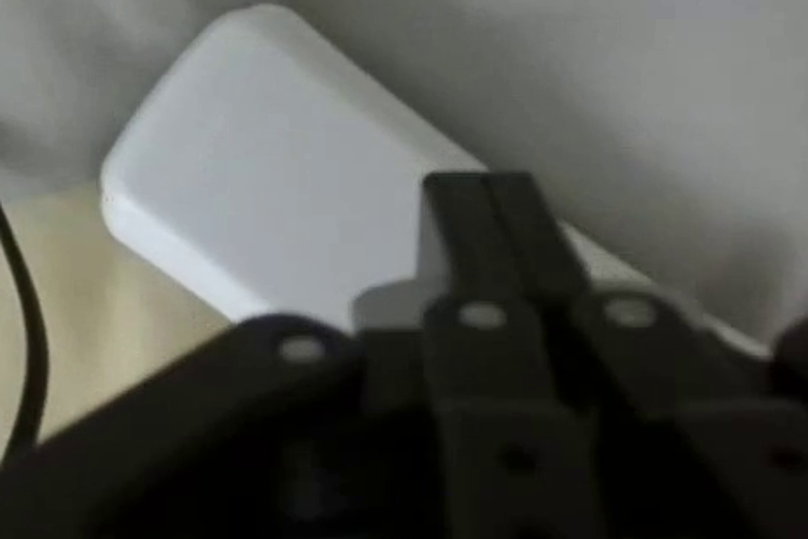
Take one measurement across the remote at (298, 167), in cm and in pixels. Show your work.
True size ≈ 4.5 cm
Edges: (205, 300), (365, 73)
Size in pixels = √((365 - 205)² + (300 - 73)²) = 278 px
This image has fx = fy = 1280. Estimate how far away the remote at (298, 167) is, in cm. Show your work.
Depth = focal length × true size / size in pixels = 1280 × 4.5 / 278 = 20.7 cm
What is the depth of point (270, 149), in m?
0.21
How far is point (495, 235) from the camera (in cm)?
14.6
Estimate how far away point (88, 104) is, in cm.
22.1
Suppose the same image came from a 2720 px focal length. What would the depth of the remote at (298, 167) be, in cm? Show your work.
Depth = focal length × true size / size in pixels = 2720 × 4.5 / 278 = 44.0 cm
